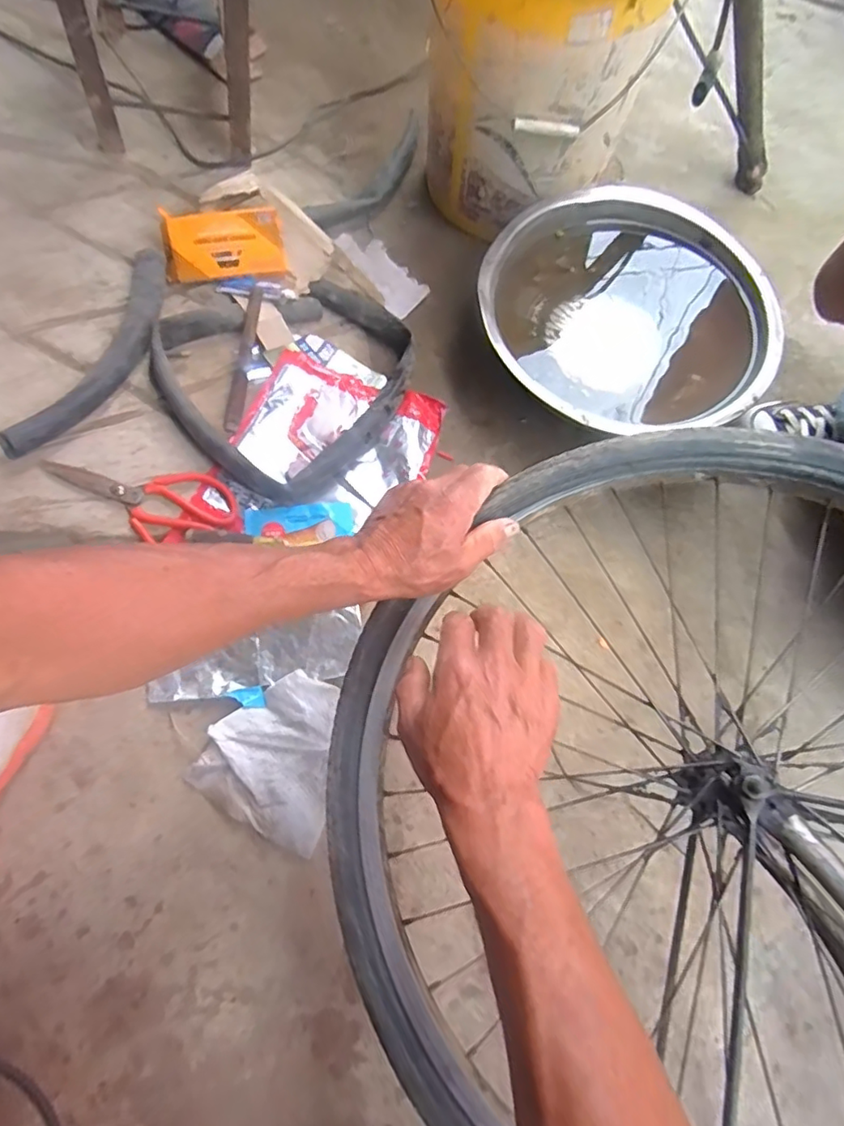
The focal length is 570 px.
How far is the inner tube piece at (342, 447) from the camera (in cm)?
71.5
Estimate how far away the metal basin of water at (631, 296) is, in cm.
76.2
